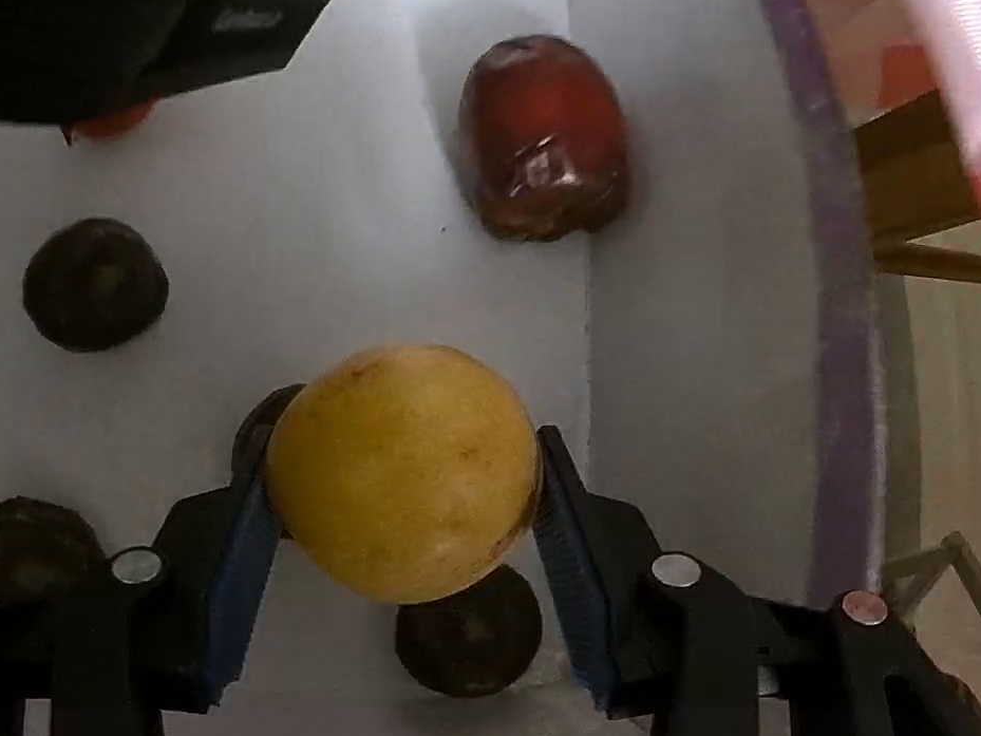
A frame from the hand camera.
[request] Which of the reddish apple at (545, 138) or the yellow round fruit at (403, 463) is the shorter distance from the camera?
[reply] In this photo, of the reddish apple at (545, 138) and the yellow round fruit at (403, 463), the one closer to the camera is the yellow round fruit.
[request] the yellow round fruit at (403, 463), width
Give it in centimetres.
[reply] In reality, the yellow round fruit at (403, 463) is 4.1 cm wide.
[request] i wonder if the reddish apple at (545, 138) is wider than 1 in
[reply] yes
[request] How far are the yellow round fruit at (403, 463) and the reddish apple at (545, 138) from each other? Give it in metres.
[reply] The yellow round fruit at (403, 463) and the reddish apple at (545, 138) are 0.115 m apart.
